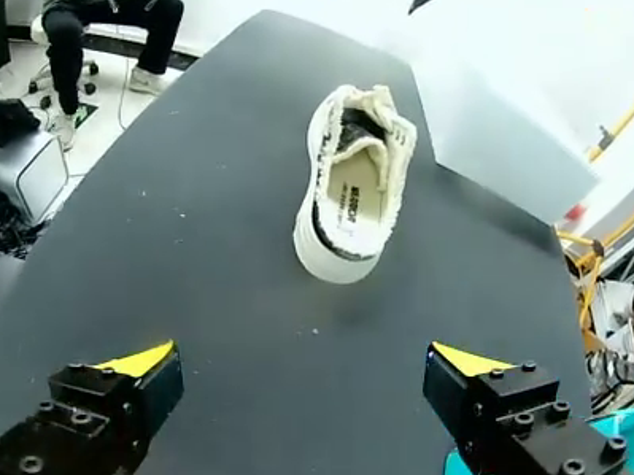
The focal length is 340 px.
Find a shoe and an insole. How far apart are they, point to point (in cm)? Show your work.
Shoe: at (359, 140), depth ~ 28.8 cm
Insole: at (353, 213), depth ~ 30.3 cm
Difference in the image plane ~ 6.5 cm
Depth difference = 30.3 - 28.8 = 1.5 cm
Total distance = sqrt(difference in the image plane**2 + depth difference**2) = sqrt(6.5**2 + 1.5**2) = 6.7 cm
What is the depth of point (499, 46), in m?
1.25
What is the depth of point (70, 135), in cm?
114.0
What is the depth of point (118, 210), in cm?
25.1
